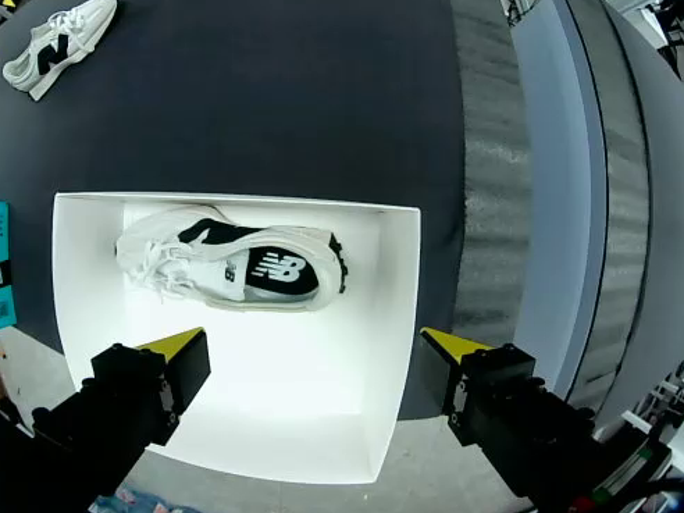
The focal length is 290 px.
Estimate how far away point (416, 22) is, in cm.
35.5
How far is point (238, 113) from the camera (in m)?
0.365
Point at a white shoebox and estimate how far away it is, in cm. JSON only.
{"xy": [296, 403], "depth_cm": 36.6}
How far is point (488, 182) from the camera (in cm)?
35.7
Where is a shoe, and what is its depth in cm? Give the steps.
Location: (185, 253)
Endpoints: (221, 308), (238, 226)
Span in pixels = √((238 − 221)² + (308 − 226)²) = 84 px
Physical span ≈ 8.9 cm
Depth = focal length × physical span / span in pixels = 290 × 8.9 / 84 = 30.7 cm
